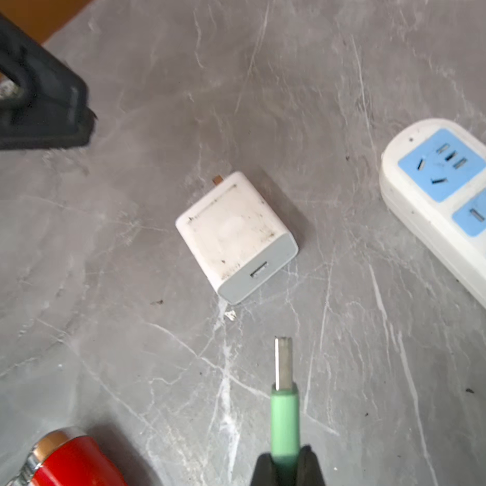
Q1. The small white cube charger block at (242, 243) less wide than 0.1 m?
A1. Yep.

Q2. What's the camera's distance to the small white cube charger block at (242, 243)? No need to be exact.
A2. 0.20 m.

